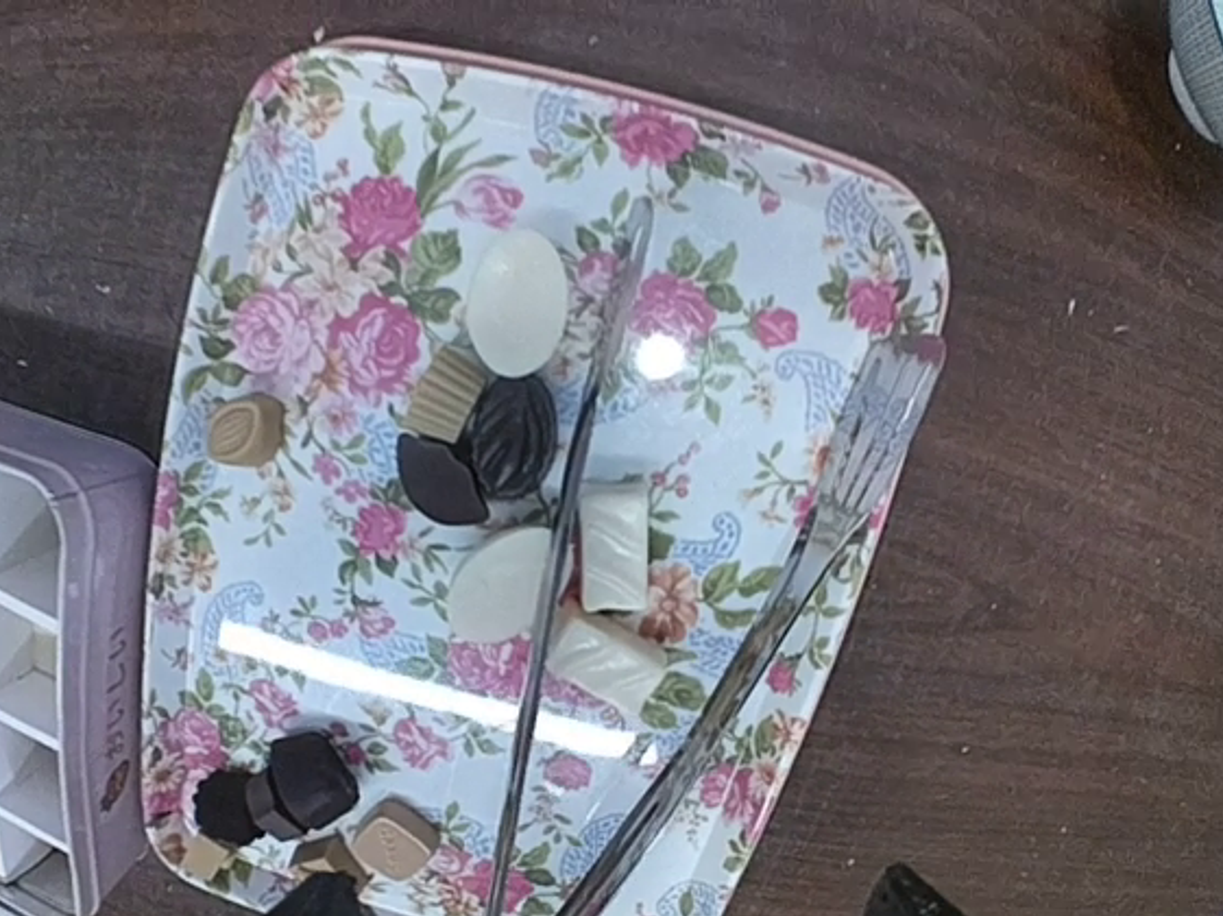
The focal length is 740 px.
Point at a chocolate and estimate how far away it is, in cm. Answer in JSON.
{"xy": [439, 480], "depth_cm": 20.3}
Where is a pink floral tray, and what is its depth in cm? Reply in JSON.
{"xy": [380, 158], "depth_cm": 19.7}
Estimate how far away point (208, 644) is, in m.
0.23
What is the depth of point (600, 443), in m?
0.21
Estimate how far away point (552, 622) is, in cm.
20.4
